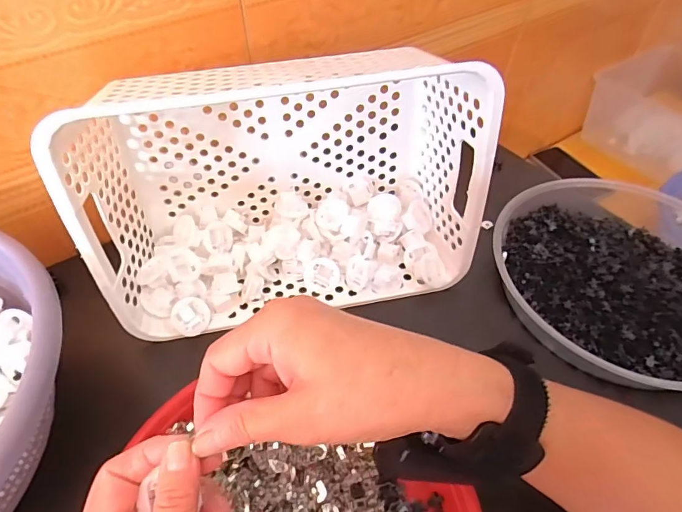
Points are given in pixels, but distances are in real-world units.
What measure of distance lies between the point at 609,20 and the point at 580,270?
2.256 feet

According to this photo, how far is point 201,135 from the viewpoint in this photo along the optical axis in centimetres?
39.4

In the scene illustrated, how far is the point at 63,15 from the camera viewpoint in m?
0.336

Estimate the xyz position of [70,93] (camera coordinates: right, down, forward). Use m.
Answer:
(-0.232, -0.139, 0.372)

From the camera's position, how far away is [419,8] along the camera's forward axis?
0.540m

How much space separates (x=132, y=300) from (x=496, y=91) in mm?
326

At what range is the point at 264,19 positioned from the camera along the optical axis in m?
0.433

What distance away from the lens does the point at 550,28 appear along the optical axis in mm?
753

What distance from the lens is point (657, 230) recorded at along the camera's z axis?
740mm

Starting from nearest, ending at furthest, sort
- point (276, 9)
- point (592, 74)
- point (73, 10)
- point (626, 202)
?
point (73, 10) → point (276, 9) → point (626, 202) → point (592, 74)

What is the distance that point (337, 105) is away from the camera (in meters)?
0.405

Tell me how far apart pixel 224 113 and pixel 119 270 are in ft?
0.530

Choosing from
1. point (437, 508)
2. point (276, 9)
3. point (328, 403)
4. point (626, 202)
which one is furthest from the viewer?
point (626, 202)

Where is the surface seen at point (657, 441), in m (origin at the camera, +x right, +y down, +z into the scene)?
(0.163, 0.096, 0.233)

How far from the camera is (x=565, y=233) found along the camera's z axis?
1.410 ft

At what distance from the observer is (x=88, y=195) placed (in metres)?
0.319

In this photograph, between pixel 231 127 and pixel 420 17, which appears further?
pixel 420 17

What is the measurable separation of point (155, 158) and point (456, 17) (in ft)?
1.436

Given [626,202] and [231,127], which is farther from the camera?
[626,202]

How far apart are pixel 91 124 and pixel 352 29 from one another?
302 mm

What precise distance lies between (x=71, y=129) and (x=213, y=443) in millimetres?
232

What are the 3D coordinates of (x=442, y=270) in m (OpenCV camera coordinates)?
(0.096, 0.014, 0.423)

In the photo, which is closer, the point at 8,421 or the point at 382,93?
the point at 8,421
